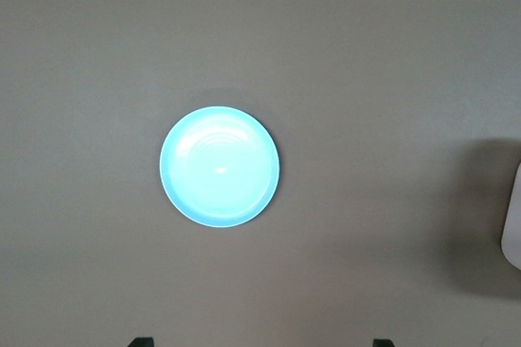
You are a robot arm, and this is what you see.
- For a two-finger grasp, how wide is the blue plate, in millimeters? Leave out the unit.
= 185
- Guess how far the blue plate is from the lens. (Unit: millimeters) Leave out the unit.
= 576
